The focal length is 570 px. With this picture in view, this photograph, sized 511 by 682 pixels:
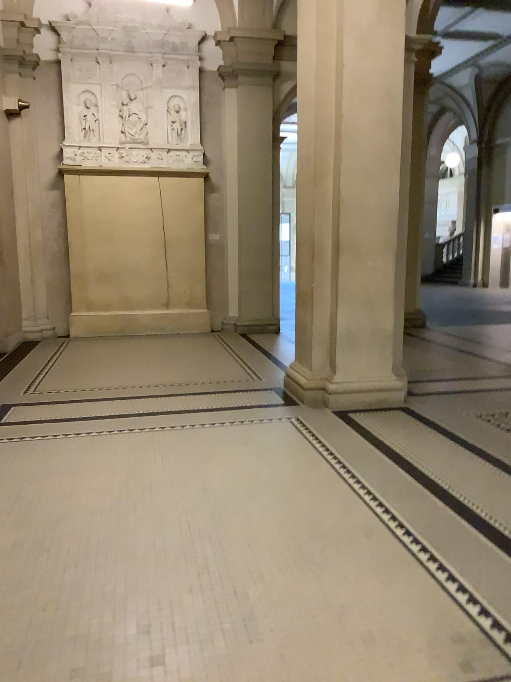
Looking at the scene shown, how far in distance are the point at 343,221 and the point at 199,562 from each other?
320cm

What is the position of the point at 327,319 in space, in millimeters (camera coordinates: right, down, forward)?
(611, -166, 4887)

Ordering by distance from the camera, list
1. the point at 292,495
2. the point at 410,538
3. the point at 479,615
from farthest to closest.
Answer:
the point at 292,495 > the point at 410,538 > the point at 479,615

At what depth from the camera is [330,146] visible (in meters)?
4.68

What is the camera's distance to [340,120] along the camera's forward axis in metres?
4.70

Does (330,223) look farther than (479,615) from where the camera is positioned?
Yes

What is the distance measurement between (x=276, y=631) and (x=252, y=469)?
1.56 meters

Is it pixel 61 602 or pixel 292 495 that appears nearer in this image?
pixel 61 602

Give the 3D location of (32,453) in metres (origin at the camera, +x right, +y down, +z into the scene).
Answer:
(-1.56, 0.79, 3.93)

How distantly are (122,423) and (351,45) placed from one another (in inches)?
142

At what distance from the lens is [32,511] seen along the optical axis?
3.05m

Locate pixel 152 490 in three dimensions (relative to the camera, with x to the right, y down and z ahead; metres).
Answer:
(-0.61, 0.88, 3.31)

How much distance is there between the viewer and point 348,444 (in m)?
4.07

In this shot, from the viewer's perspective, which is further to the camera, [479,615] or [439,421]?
[439,421]

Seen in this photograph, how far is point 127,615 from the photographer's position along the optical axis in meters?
2.19

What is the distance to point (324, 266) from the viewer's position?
4.74 meters

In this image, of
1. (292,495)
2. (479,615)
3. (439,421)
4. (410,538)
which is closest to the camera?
(479,615)

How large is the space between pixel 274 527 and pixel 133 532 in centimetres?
70

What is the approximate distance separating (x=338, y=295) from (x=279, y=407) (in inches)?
43.5

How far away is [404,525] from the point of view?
288cm

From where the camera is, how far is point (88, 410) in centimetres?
478

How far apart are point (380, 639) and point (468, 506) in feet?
4.12

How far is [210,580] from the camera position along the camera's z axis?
7.92 ft
